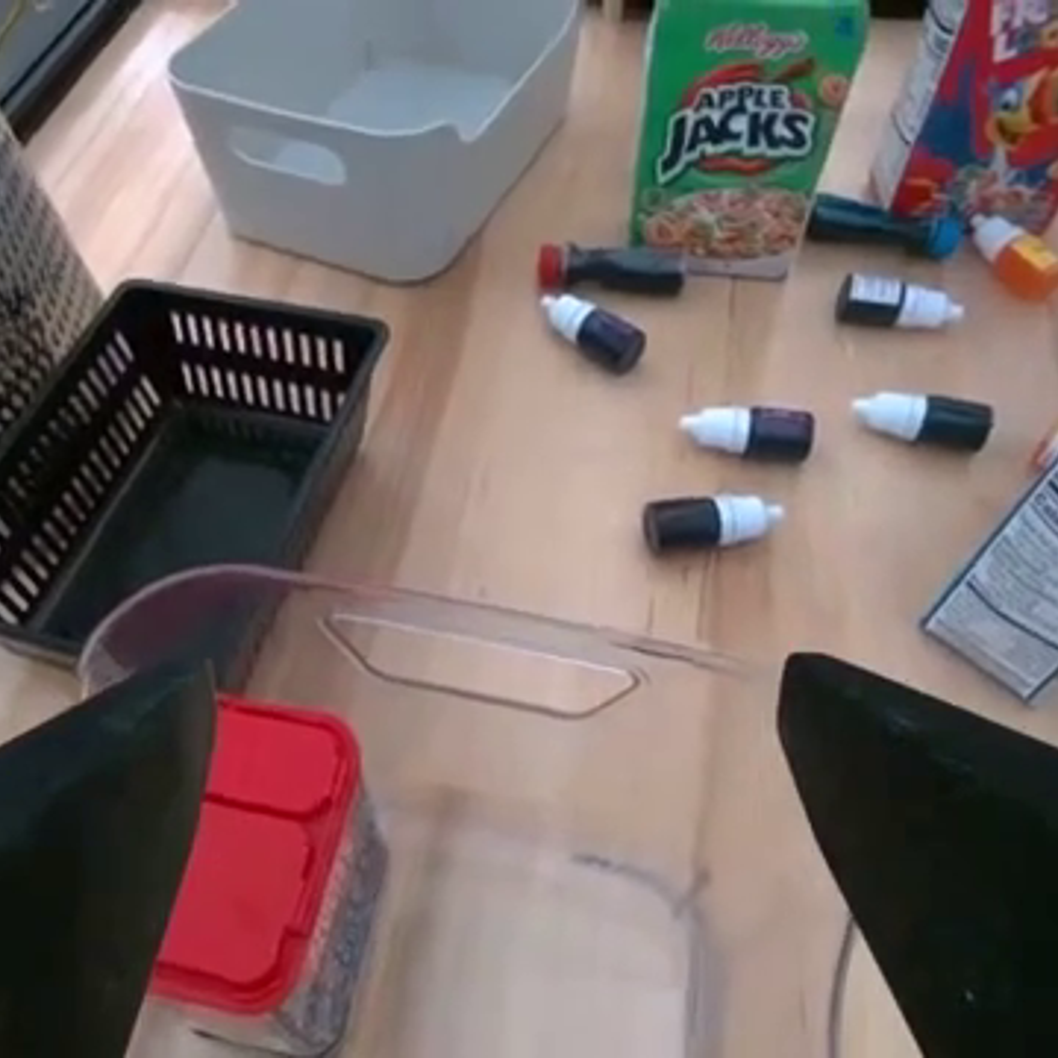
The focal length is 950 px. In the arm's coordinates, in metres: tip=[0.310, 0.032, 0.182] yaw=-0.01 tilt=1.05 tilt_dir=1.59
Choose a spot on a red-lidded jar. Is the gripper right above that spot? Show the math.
Red-lidded jar: pixel (254, 880)
Going straight down, the gripper lands: below the picture
Error right in the picture ~ -0.050 m
Error up in the picture ~ 0.019 m
Picture right, in the arm's axes = (cos(yaw), sin(yaw)) = (cos(-0.01), sin(-0.01)) = (1.000, -0.010)
Picture up, in the arm's axes = (-sin(yaw), cos(yaw)) = (0.010, 1.000)
Move = error right * picture right + error up * picture up = -0.050 * (1.000, -0.010) + 0.019 * (0.010, 1.000) = (-0.050, 0.019) m
Goal = tip + move = (0.310, 0.032) + (-0.050, 0.019) = (0.260, 0.051) m
Length of the move = sqrt((-0.050)**2 + 0.019**2) = 0.053 m
Lined up (within 0.02 m)? 0.053 >= 0.02, so no
